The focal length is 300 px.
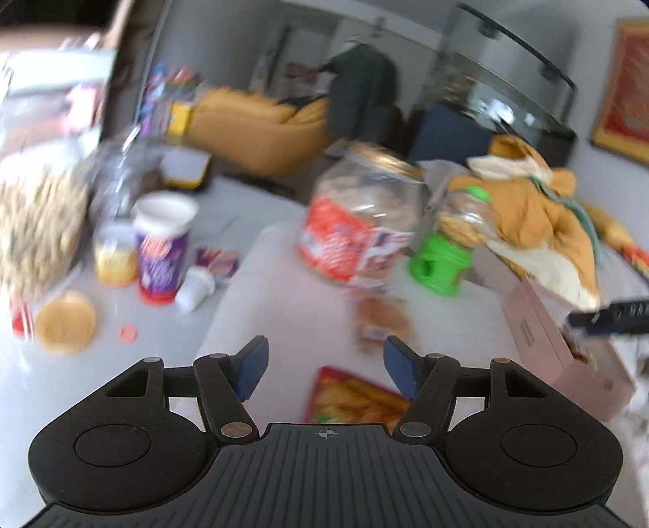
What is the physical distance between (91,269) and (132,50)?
7.228 ft

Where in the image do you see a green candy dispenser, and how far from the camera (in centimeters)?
[446,256], 37.9 centimeters

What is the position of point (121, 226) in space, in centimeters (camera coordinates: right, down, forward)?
(-26.1, -5.3, 32.2)

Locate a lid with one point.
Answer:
(65, 321)

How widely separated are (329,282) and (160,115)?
2827 mm

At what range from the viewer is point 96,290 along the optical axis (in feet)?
1.077

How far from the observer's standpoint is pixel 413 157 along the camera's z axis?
1.467 metres

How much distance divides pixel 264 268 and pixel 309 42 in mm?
5316

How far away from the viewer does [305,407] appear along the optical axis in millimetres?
183

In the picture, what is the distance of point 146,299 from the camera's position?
0.357m

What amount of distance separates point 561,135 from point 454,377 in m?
2.164

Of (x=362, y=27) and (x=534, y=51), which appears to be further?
(x=362, y=27)

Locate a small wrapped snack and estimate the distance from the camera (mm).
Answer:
(379,321), 259 mm

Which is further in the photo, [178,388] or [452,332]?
[452,332]

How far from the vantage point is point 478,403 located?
229mm

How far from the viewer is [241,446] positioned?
5.4 centimetres

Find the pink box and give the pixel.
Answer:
(568, 366)

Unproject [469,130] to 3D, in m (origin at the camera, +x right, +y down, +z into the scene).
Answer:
(0.749, -0.719, 1.343)

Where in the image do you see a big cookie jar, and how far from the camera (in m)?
[365,232], 0.290 m

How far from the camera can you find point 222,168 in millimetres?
1510

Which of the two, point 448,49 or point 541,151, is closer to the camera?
point 448,49

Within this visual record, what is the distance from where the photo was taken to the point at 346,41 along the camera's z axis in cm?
396.3

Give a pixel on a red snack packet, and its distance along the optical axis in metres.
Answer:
(357, 400), 0.192 metres
